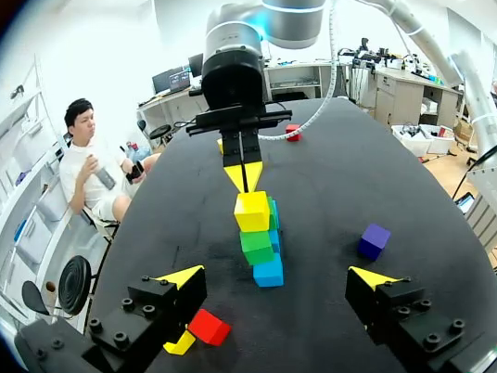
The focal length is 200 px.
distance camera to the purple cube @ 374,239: 21 cm
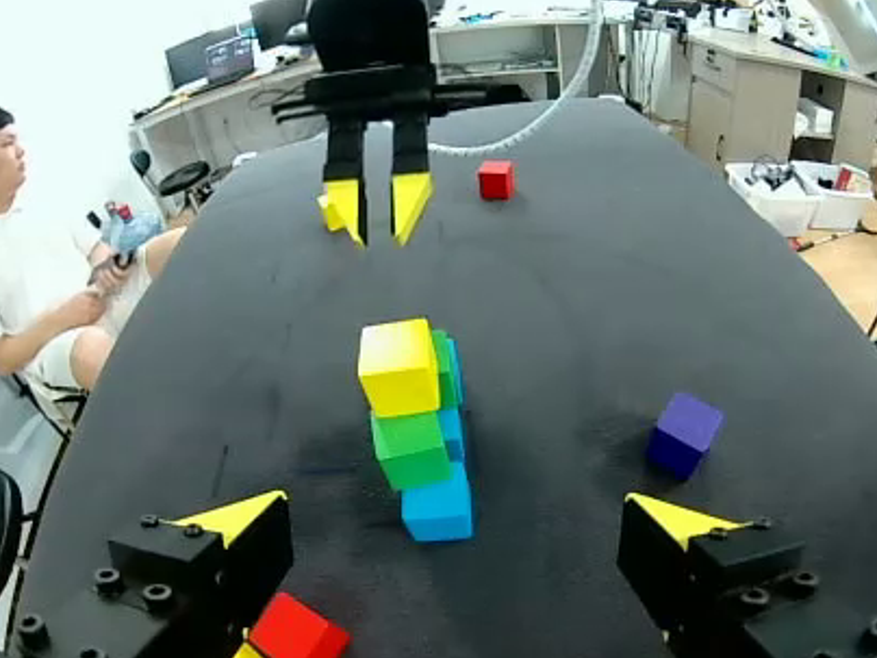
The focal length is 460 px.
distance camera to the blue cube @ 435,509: 20 cm
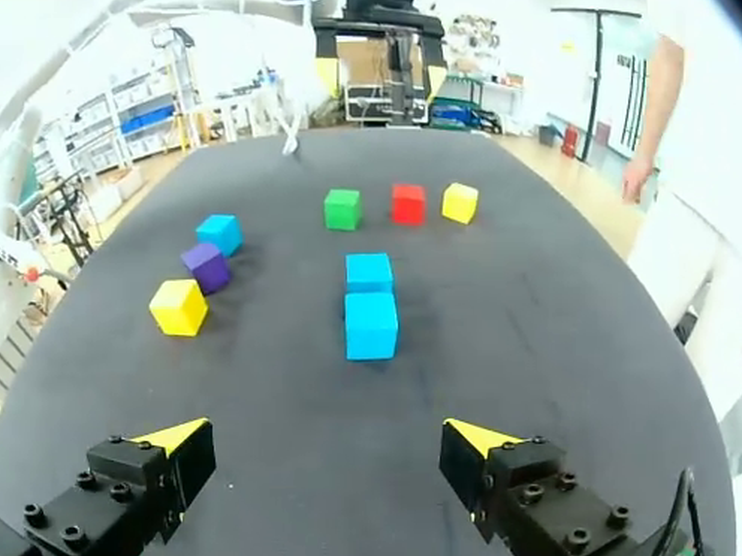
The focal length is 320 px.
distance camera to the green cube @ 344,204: 29 cm
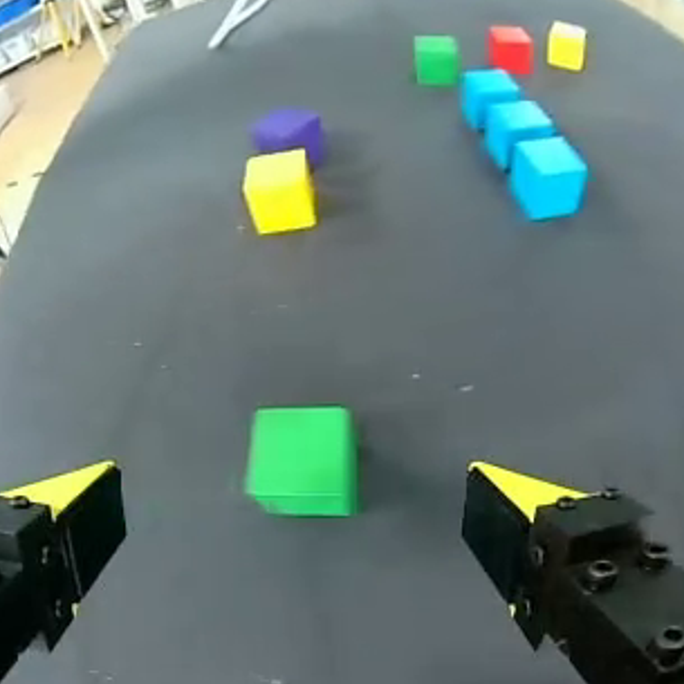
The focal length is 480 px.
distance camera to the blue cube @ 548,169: 20 cm
